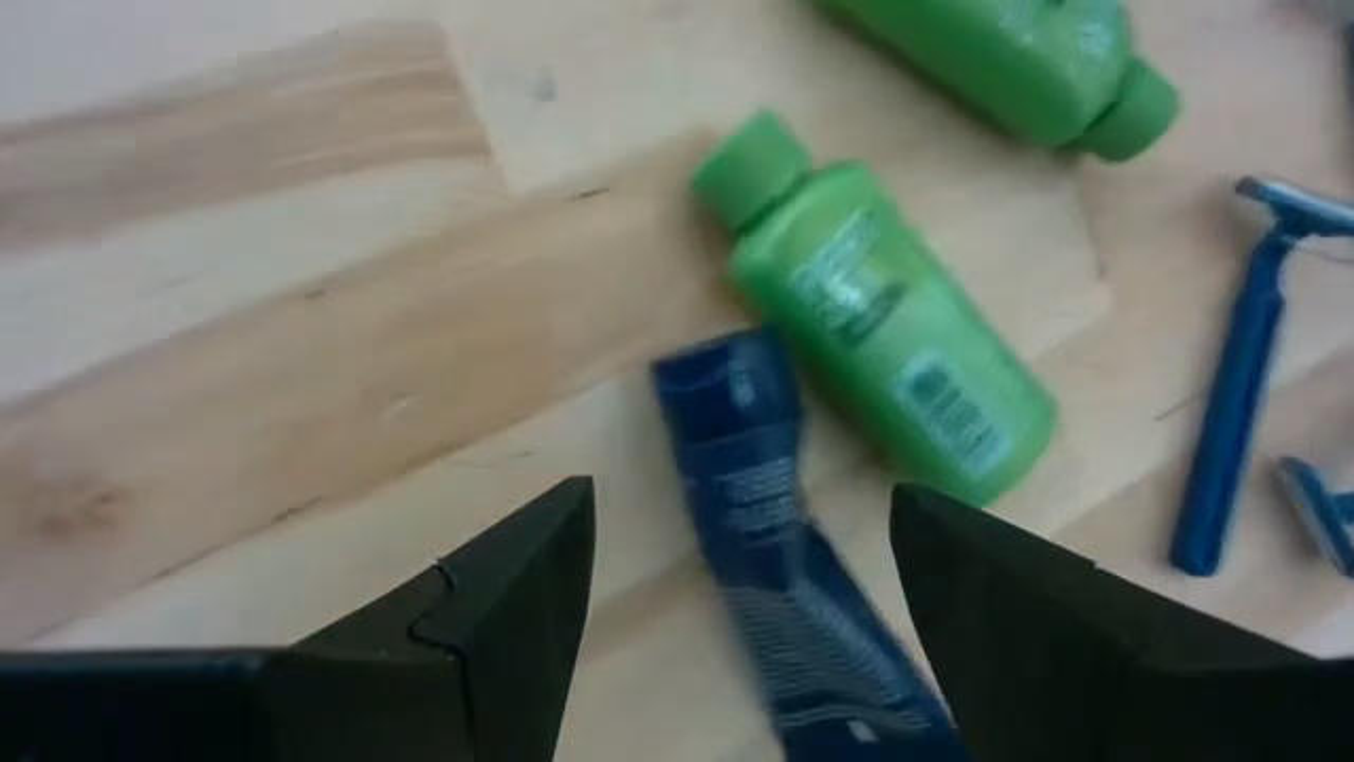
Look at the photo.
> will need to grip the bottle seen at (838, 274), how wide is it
About 3 cm
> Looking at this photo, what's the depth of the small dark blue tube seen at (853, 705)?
About 14 cm
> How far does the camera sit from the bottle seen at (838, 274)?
About 14 cm
